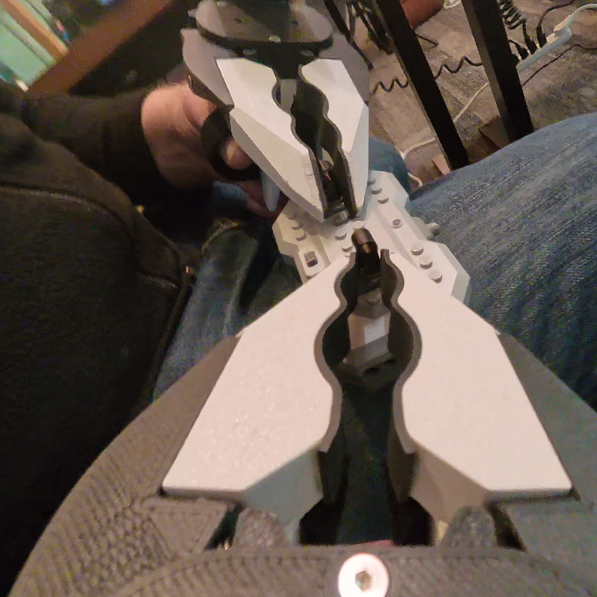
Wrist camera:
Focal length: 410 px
### I'd like the distance from the camera to the spot at (37, 215).
20.7 cm

### At what distance from the camera does the spot at (447, 18) appear?
213.4 cm

### In this picture, how far from the camera is the spot at (35, 151)?
24.3 cm

### Which is farther out, the spot at (574, 301) or the spot at (564, 455)?
the spot at (574, 301)

### The spot at (37, 215) to the spot at (447, 18), how far?
262.0 cm

